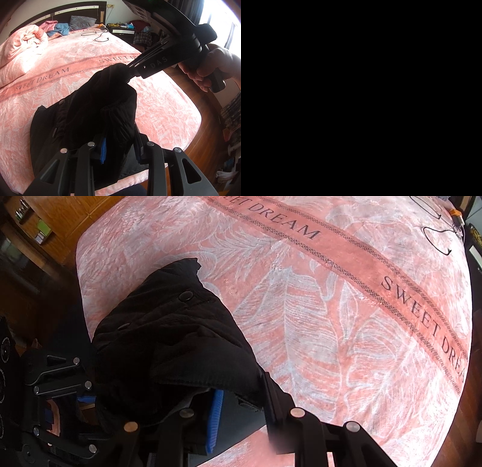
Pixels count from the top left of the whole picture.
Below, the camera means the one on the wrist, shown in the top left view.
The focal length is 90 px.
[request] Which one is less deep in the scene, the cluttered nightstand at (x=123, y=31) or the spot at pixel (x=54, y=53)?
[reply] The spot at pixel (x=54, y=53).
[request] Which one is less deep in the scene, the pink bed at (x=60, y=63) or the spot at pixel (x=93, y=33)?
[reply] The pink bed at (x=60, y=63).
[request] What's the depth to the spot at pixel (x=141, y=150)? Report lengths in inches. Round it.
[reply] 3 inches.
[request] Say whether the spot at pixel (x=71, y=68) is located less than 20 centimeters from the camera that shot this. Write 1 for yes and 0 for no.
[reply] 0
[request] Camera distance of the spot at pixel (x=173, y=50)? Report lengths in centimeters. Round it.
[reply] 7 centimeters.
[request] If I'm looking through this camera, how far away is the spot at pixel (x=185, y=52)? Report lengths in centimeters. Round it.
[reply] 6 centimeters.
